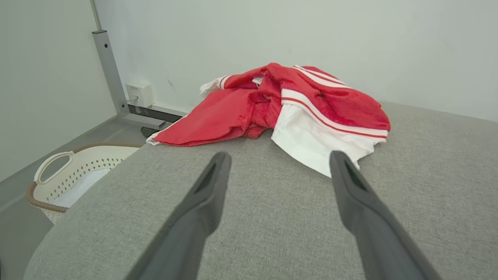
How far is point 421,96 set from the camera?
2.140 feet

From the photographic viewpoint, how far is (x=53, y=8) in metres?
0.707

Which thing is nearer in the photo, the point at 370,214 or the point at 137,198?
the point at 370,214

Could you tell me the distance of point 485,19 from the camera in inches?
19.51

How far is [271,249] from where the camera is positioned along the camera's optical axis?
0.703 ft

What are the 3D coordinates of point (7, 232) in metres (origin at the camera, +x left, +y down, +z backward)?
(0.609, 0.234, -0.668)

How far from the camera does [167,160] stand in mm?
321

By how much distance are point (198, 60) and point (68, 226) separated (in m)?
0.727

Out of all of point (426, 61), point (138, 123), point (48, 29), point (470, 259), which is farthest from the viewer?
point (138, 123)

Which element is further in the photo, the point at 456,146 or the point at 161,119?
the point at 161,119

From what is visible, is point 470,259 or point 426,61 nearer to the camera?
point 470,259

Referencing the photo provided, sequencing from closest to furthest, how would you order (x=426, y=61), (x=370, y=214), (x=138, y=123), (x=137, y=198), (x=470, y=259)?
1. (x=370, y=214)
2. (x=470, y=259)
3. (x=137, y=198)
4. (x=426, y=61)
5. (x=138, y=123)

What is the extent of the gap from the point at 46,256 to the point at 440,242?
355 millimetres

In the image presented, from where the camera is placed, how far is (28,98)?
730 millimetres

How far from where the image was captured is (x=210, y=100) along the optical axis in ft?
1.345

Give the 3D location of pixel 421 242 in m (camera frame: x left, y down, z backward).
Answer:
(-0.148, 0.089, -0.204)

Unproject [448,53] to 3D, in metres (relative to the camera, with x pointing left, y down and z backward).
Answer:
(-0.510, -0.221, -0.566)

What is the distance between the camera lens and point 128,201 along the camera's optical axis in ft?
0.902

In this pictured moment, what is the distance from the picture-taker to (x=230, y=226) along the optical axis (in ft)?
0.765

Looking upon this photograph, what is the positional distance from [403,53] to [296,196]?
23.00 inches

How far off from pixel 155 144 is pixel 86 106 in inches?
28.52

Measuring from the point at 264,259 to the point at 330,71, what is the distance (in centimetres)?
63.2

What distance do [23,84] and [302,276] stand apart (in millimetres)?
875
